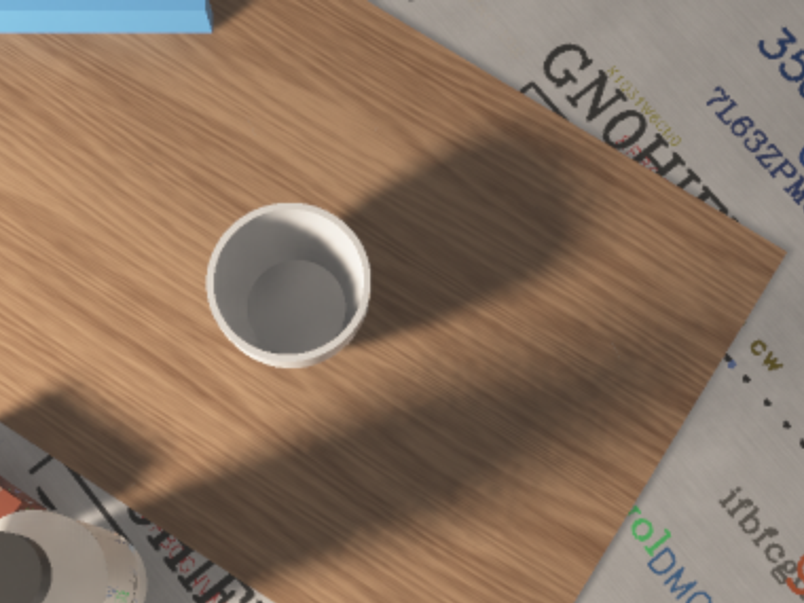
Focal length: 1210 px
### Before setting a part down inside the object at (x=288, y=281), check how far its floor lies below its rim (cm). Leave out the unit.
4

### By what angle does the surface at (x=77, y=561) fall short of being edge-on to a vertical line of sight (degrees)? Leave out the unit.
27

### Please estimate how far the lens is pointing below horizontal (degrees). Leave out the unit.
75

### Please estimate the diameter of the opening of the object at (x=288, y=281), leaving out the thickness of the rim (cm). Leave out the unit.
6

